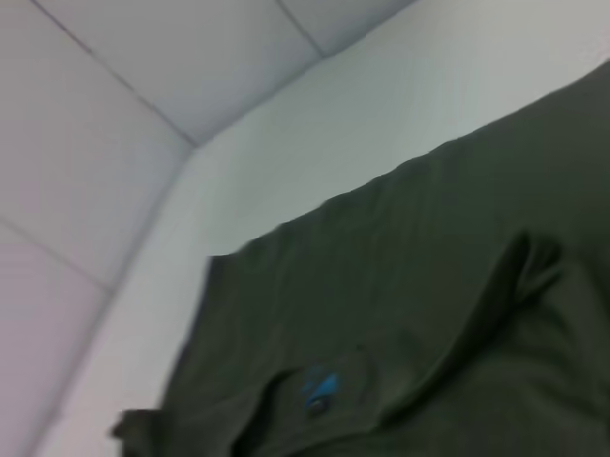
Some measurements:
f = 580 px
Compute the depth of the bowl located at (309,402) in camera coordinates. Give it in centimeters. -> not in frame
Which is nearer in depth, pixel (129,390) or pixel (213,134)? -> pixel (129,390)
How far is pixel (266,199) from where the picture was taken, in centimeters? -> 75.7
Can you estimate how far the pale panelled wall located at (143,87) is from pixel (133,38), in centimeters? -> 10.2
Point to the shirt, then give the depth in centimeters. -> (429,314), 41.7 centimeters
